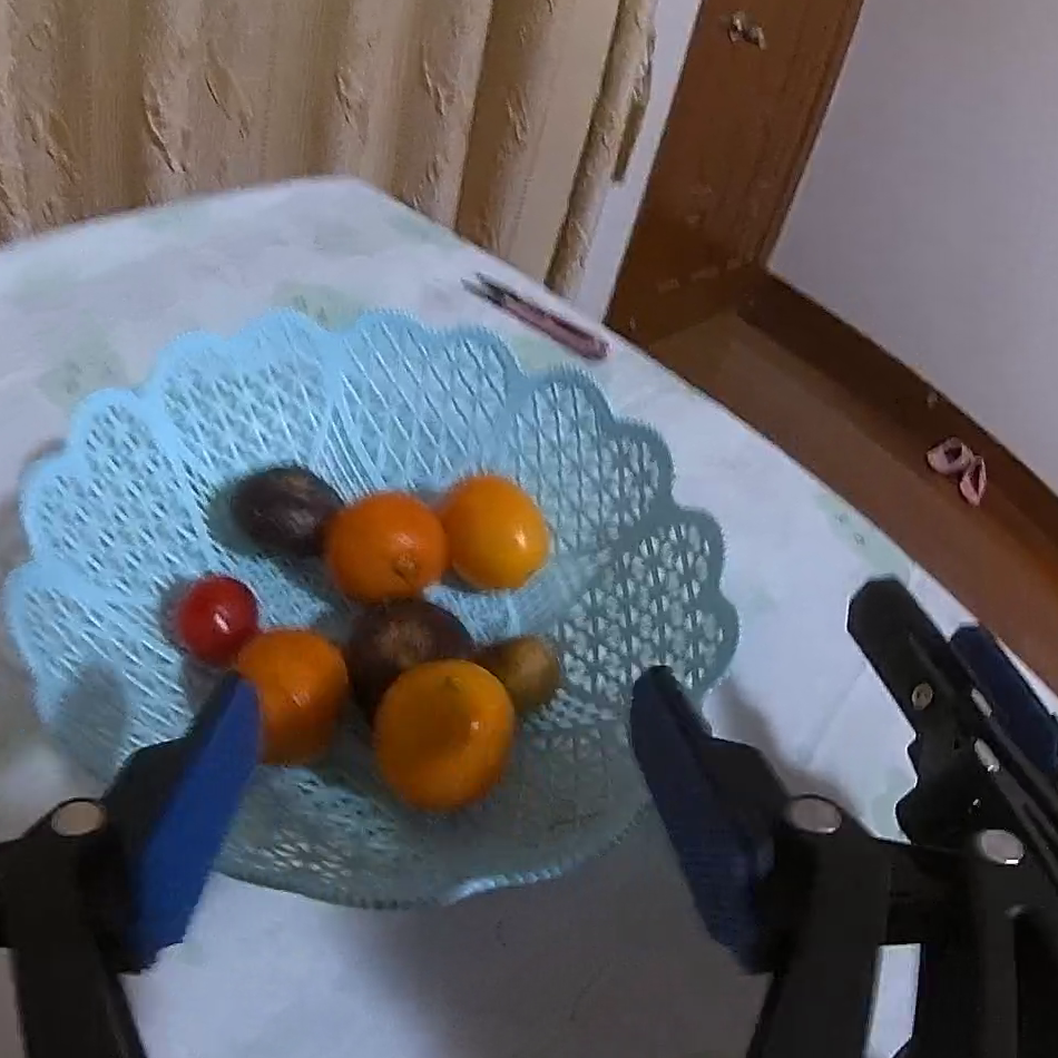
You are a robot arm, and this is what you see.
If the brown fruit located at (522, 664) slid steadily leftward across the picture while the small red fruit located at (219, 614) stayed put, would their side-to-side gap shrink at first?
yes

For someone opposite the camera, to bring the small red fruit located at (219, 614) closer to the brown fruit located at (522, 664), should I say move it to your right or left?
left

